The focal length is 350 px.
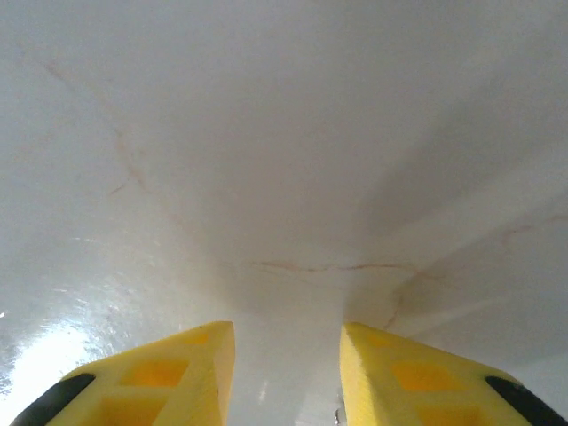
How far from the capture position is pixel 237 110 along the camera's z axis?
6.8cm

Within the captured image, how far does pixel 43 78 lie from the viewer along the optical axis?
7.4 cm

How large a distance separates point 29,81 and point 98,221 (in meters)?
0.04

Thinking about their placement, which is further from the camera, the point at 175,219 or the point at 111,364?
the point at 175,219

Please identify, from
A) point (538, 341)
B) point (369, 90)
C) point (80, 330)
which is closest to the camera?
point (369, 90)

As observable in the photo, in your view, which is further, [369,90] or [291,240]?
[291,240]

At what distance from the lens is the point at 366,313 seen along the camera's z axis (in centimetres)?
9.0

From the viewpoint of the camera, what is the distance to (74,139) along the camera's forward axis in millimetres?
81

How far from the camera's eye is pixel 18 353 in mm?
150

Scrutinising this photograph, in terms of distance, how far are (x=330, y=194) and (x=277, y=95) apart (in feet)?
0.07

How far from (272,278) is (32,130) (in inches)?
2.70

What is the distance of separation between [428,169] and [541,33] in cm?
2.6

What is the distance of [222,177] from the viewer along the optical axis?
78mm

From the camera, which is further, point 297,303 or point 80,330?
point 80,330

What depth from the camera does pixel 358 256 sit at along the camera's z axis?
0.08 m

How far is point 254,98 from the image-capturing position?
6.7cm

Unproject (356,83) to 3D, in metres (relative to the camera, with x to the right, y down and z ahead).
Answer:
(0.013, -0.023, 0.061)

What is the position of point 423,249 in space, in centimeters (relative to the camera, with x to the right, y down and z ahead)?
(3.1, 0.8, 7.6)

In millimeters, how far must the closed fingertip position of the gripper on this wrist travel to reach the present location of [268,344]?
15

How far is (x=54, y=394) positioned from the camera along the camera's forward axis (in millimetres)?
57

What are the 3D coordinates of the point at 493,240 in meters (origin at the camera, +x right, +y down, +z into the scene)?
(0.043, 0.006, 0.071)

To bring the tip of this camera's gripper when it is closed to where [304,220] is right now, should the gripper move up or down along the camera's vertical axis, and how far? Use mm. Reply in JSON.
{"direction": "up", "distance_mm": 32}

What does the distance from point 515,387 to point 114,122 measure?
9.3 centimetres

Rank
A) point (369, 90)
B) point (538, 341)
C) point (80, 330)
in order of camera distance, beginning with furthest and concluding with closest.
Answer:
1. point (80, 330)
2. point (538, 341)
3. point (369, 90)

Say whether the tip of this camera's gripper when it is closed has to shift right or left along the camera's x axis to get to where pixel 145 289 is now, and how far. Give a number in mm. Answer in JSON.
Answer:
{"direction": "left", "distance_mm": 43}

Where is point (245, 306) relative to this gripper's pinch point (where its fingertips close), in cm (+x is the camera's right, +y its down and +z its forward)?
(-1.2, -0.7, 0.5)

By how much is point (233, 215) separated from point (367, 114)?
3.8cm
